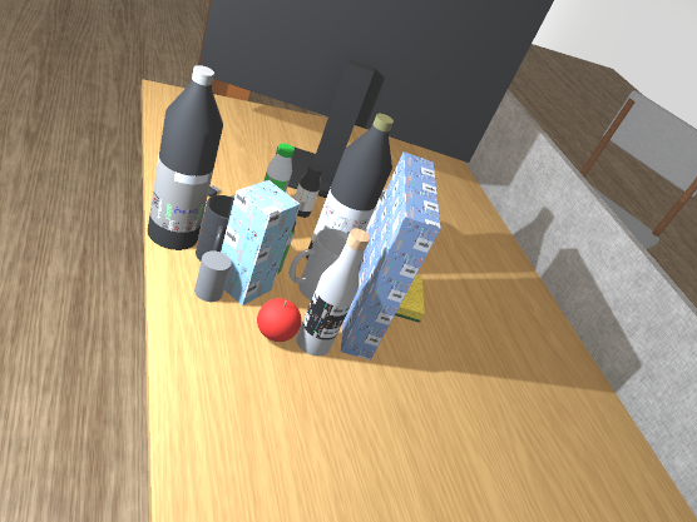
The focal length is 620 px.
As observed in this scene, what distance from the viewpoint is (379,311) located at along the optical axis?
3.177 ft

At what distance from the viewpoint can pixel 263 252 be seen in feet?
3.217

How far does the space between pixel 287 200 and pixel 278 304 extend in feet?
0.535

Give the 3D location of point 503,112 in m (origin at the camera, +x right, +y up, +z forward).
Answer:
(0.406, 0.389, 1.644)

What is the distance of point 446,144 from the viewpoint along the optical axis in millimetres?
1392

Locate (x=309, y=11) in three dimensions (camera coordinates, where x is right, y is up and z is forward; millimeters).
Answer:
(-75, 477, 1226)

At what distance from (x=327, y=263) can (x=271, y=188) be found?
160 mm

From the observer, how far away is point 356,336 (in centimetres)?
100.3

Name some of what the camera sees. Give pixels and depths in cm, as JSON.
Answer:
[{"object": "box", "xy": [393, 253], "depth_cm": 90.1}, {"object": "bottle", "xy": [332, 298], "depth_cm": 92.6}]

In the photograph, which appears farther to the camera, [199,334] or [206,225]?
[206,225]

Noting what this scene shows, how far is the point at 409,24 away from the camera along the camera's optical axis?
48.76 inches

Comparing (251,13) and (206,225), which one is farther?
(251,13)

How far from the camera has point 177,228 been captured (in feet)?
3.476

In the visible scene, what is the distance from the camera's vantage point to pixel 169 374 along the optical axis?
87.9 centimetres

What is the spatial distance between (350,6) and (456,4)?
0.204 m

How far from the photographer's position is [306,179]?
1.251 meters

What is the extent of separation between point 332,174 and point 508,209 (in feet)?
1.560

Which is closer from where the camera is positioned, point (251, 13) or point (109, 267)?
point (251, 13)
